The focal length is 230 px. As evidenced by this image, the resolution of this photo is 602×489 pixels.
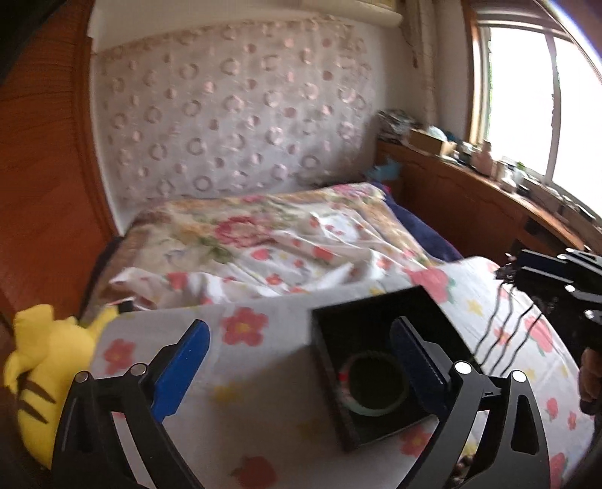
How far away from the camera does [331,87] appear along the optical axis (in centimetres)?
152.6

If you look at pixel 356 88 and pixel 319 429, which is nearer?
pixel 319 429

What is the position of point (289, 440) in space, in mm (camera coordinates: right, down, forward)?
(-9, 157, 151)

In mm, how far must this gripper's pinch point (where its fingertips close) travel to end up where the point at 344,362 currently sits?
109

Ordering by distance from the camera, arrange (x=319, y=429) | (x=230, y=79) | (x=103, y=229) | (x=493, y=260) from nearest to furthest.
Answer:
(x=319, y=429) → (x=103, y=229) → (x=493, y=260) → (x=230, y=79)

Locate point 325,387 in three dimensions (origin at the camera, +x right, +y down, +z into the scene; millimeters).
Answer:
(21, 112, 173)

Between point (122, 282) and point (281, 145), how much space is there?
1612 millimetres

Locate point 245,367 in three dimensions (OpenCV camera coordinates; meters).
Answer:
(-0.055, 0.112, 0.210)

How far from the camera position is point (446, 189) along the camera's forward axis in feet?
4.27

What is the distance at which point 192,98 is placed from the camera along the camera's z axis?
1.31 meters

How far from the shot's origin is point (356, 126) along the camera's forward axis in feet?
5.82

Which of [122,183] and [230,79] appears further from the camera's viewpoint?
[122,183]

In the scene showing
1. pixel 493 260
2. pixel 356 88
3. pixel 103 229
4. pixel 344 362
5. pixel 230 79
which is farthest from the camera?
pixel 356 88

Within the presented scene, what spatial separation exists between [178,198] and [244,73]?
1.16 meters

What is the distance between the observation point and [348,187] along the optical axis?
1.29 metres

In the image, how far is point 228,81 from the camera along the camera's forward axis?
1315 millimetres

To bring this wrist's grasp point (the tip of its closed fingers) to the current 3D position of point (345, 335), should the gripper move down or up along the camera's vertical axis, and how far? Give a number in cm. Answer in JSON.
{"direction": "down", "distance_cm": 4.6}

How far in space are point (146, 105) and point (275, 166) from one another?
49.16 inches

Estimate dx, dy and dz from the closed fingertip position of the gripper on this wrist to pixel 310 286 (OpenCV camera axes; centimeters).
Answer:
(2.9, 4.9, 51.2)

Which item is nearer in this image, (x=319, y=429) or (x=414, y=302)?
(x=319, y=429)

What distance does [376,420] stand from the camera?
0.522 ft

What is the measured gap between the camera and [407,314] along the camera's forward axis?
0.23 m

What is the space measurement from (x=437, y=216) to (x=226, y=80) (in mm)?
1868

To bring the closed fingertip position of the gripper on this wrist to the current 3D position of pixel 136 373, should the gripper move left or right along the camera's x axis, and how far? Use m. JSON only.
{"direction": "left", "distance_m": 0.058}

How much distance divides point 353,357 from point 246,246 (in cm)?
71.3

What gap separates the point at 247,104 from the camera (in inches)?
57.98

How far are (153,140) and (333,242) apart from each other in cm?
163.6
